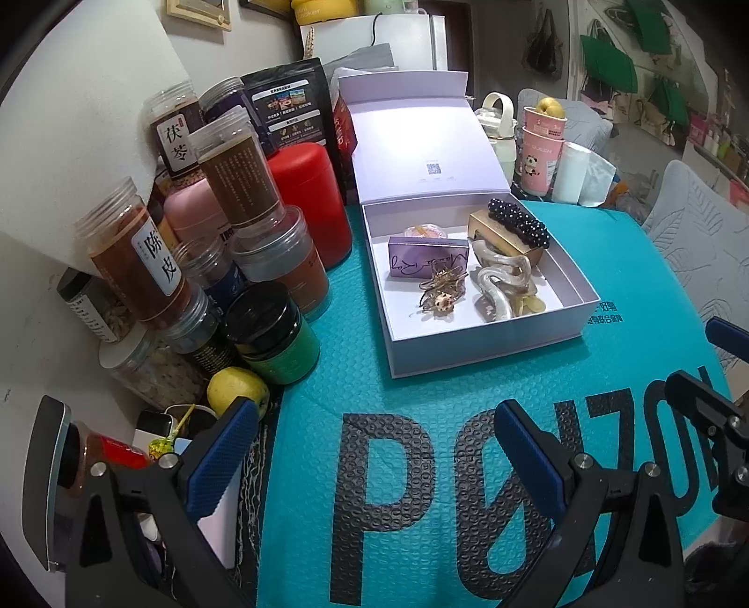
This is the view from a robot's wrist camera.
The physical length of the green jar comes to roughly 3.9 in.
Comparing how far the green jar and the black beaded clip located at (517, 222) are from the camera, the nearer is the green jar.
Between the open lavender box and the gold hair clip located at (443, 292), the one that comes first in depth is the open lavender box.
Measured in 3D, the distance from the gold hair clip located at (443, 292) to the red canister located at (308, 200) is 7.0 in.
